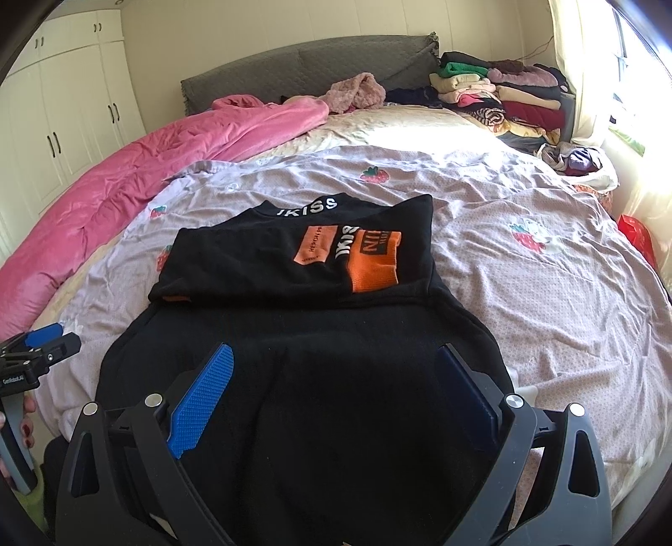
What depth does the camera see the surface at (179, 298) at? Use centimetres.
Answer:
28.5 centimetres or so.
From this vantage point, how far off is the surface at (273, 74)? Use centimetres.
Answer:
154.2 centimetres from the camera.
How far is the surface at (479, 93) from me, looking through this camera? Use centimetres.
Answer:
It's roughly 110.7 centimetres from the lens.
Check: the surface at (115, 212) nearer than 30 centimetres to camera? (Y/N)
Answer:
N
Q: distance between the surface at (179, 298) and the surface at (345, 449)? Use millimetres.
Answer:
Estimated: 261 millimetres.
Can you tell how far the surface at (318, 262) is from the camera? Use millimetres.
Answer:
Somewhere near 289 millimetres.
